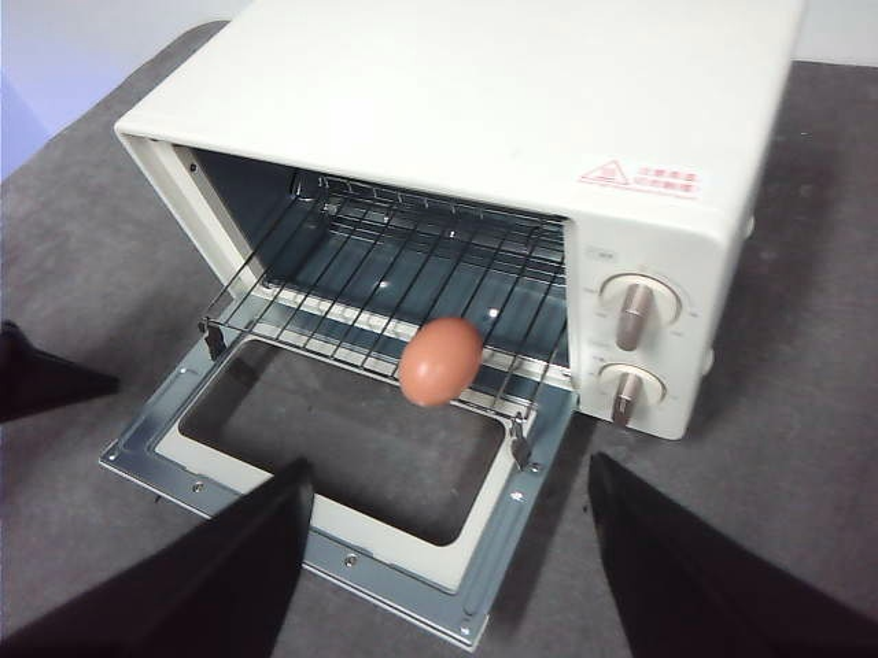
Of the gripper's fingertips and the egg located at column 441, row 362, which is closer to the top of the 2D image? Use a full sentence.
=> The egg located at column 441, row 362 is closer to the top edge than the gripper's fingertips.
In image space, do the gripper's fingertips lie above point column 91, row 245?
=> No.
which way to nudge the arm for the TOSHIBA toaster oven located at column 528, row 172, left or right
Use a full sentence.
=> To center on the TOSHIBA toaster oven located at column 528, row 172, the arm must translate right.
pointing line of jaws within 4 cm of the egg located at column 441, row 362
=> No.
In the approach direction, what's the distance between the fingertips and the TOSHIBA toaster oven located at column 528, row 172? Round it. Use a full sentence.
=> The remaining forward travel before the fingers are even with the TOSHIBA toaster oven located at column 528, row 172 is 7 in.
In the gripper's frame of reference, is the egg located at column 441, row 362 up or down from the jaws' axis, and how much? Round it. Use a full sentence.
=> The up/down offset of the egg located at column 441, row 362 from the tool axis, in the tool frame, is 3 in down.
